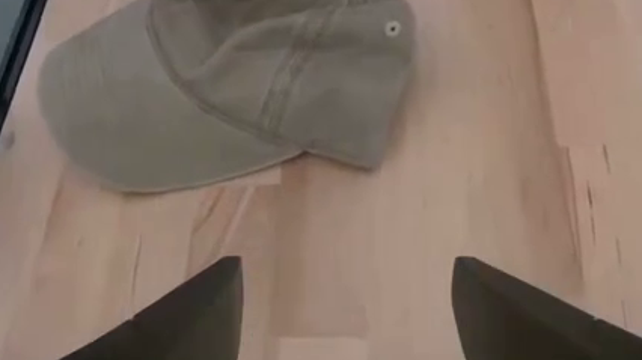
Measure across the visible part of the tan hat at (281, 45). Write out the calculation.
Physical size ≈ 20.4 cm
Opposite edges: (42, 71), (413, 31)
Apparent size = √((413 − 42)² + (71 − 31)²) = 373 px
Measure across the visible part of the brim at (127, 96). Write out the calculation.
Physical size ≈ 11.5 cm
Opposite edges: (70, 39), (211, 181)
Apparent size = √((211 − 70)² + (181 − 39)²) = 200 px
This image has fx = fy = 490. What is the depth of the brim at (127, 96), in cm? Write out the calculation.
Depth = focal length × physical size ÷ apparent size = 490 × 11.5 ÷ 200 = 28.2 cm
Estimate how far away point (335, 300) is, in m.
0.228
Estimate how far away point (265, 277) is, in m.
0.239
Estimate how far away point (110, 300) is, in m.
0.252
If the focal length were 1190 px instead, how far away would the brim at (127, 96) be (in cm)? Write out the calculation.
Depth = focal length × physical size ÷ apparent size = 1190 × 11.5 ÷ 200 = 68.4 cm
